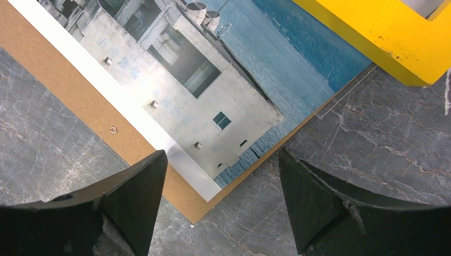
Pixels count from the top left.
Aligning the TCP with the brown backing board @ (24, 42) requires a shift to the left.
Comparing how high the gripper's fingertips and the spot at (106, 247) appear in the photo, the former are higher.
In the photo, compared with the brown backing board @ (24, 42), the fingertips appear lower.
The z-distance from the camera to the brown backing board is 15.7 centimeters.
